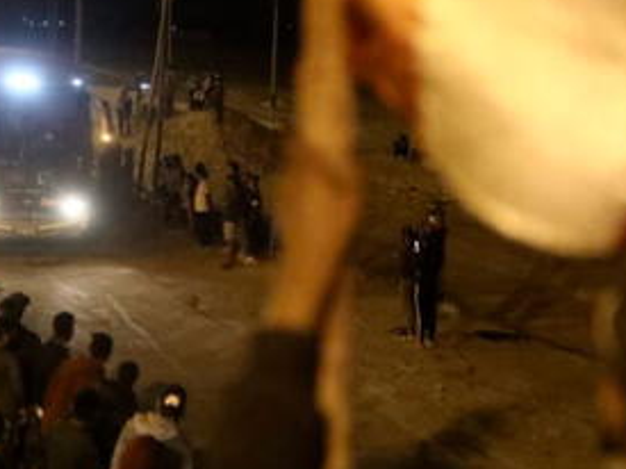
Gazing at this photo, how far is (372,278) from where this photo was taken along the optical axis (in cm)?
1988

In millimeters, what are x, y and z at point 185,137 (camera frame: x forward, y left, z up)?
(32898, 3244, 2462)

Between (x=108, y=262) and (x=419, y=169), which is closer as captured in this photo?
(x=108, y=262)

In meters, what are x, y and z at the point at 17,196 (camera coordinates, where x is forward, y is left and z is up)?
(20.37, 4.70, 0.59)

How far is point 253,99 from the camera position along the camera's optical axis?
144ft

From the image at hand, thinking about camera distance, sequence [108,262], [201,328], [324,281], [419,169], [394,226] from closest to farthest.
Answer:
[324,281], [201,328], [108,262], [394,226], [419,169]

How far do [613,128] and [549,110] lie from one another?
0.11m

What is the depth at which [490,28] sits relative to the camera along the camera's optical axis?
87.2 inches

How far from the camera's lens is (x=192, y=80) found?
139ft

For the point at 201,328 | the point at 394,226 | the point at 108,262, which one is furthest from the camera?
the point at 394,226

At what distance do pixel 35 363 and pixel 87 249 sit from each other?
1228 cm

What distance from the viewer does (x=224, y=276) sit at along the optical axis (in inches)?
770

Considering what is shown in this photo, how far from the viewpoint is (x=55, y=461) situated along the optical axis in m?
7.70

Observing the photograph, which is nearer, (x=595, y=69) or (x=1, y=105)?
(x=595, y=69)

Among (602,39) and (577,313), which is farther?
(577,313)

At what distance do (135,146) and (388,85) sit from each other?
2805 cm

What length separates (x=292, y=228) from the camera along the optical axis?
2.05 meters

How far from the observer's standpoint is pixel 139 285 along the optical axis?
1868 cm

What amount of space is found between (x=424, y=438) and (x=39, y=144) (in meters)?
10.9

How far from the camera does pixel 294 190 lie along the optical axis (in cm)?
206

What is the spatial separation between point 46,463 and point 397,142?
24.2 metres

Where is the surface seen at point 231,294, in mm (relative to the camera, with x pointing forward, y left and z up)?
(18256, 1154, -848)

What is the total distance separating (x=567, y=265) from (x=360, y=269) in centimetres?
351
